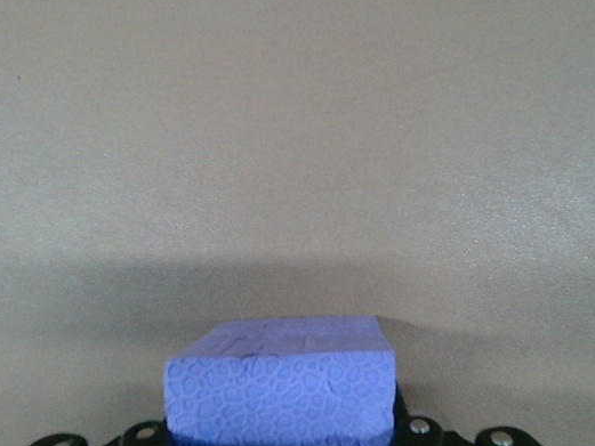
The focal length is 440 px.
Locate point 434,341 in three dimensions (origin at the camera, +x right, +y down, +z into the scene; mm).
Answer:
(51, 44, 161)

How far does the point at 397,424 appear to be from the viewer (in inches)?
4.46

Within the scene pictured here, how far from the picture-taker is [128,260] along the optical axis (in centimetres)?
18.5

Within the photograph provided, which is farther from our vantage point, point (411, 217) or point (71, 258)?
point (71, 258)

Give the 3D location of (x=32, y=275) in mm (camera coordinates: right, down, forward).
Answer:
(-111, 22, 192)

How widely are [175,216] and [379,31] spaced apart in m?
0.11

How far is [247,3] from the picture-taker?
183mm

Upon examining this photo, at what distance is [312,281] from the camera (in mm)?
170

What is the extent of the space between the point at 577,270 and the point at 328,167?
0.10 m

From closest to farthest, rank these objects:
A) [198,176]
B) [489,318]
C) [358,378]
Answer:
[358,378]
[489,318]
[198,176]

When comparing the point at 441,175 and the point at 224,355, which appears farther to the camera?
the point at 441,175

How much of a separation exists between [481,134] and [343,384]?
0.11m

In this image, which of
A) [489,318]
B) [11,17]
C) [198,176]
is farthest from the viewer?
[11,17]

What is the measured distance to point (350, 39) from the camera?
6.85 inches

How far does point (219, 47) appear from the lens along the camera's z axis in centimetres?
18.4

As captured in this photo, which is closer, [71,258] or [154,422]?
[154,422]

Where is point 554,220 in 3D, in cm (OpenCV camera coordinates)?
(9.4, -0.1, 15.5)

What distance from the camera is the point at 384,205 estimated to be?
0.17m

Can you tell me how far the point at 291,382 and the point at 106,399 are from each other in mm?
108

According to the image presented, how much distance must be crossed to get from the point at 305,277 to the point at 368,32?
10.0cm

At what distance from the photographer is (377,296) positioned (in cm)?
16.6

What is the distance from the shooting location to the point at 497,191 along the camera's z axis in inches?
6.29

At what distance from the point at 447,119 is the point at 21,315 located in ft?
0.63
